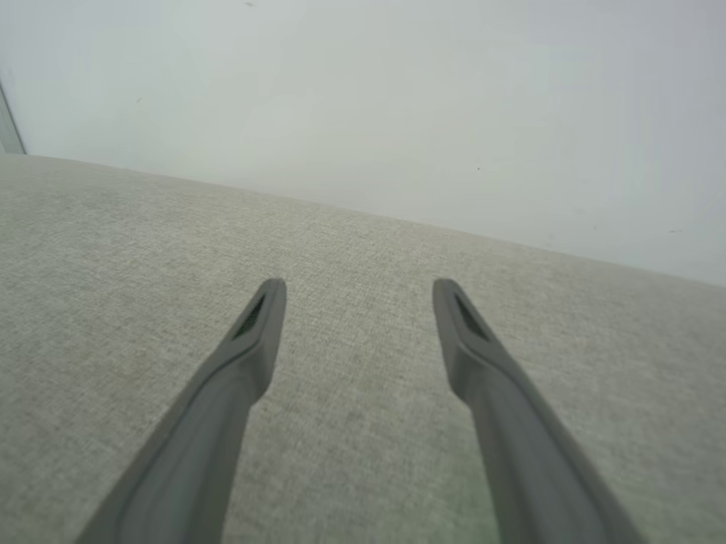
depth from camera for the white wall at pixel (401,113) 40.8 centimeters
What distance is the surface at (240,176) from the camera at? 52.2 centimeters
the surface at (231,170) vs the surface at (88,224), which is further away the surface at (231,170)
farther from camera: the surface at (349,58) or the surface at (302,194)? the surface at (302,194)
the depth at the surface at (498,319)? 16.7 centimeters
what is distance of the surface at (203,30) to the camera 44.5 centimeters
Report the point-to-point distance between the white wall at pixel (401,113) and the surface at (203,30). 27.4 centimeters
